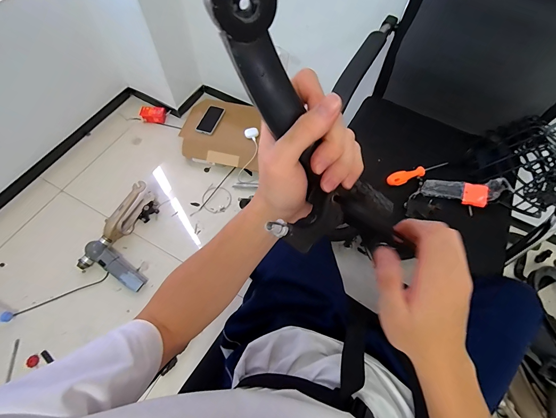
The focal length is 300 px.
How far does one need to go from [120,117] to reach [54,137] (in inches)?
12.08

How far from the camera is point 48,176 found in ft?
4.18

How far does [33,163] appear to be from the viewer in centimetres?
123.2

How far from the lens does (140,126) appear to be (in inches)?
56.53

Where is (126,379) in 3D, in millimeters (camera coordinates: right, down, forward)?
(-138, 155, 274)

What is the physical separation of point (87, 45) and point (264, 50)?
1387mm

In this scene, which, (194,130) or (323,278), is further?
(194,130)

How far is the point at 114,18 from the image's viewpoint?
125.5 cm

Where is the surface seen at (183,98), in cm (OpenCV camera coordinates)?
(-45.2, -52.6, 144.4)

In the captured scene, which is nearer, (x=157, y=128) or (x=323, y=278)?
(x=323, y=278)

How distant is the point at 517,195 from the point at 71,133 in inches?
64.77

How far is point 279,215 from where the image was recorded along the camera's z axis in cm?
26.5

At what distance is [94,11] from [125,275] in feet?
3.38

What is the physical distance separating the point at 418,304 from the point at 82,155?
1512 mm

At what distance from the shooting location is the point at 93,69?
4.308ft

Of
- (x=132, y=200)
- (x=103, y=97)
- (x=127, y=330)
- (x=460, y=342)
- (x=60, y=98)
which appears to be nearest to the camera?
(x=460, y=342)

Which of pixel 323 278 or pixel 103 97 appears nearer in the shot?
pixel 323 278

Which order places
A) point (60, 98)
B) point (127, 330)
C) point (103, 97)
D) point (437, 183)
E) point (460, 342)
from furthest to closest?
point (103, 97) → point (60, 98) → point (437, 183) → point (127, 330) → point (460, 342)

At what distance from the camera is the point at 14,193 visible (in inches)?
47.30

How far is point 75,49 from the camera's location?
47.17 inches

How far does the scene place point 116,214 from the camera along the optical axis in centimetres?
108.7

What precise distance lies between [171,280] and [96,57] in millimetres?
1349

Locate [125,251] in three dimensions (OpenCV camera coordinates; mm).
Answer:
(-576, 160, 1139)
